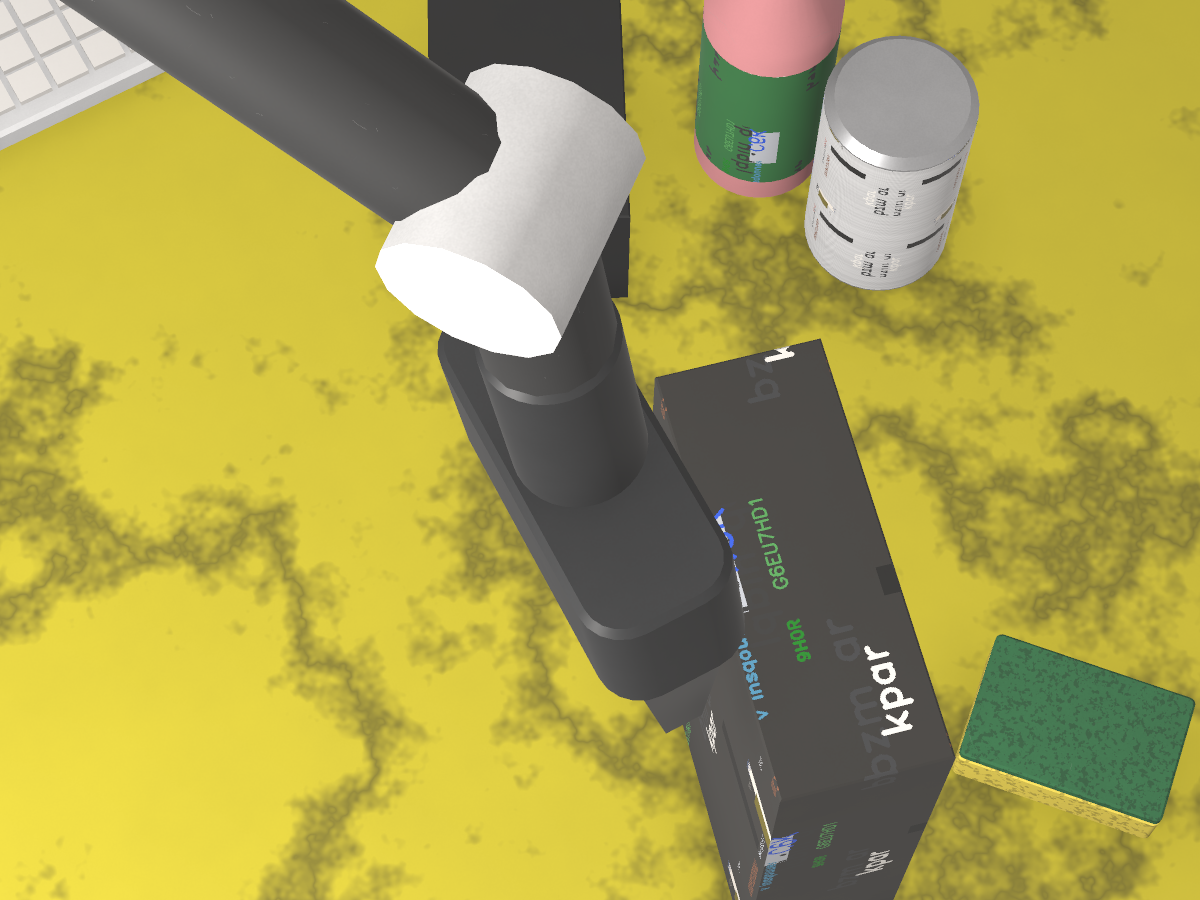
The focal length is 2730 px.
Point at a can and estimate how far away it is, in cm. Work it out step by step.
Pixel: (889, 161)
Edges: (816, 145), (961, 181)
Size in the image = √((961 - 816)² + (181 - 145)²) = 149 px
True size ≈ 6.4 cm
Distance = focal length · true size / size in the image = 2730 · 6.4 / 149 = 117.3 cm
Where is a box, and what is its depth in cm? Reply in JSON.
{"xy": [819, 647], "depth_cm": 95.6}
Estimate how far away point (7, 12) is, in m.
1.294
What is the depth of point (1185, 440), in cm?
123.0
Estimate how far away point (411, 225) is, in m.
0.703
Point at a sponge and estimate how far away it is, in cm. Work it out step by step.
Pixel: (1074, 736)
Edges: (973, 702), (1175, 770)
Size in the image = √((1175 - 973)² + (770 - 702)²) = 213 px
True size ≈ 8.8 cm
Distance = focal length · true size / size in the image = 2730 · 8.8 / 213 = 112.8 cm
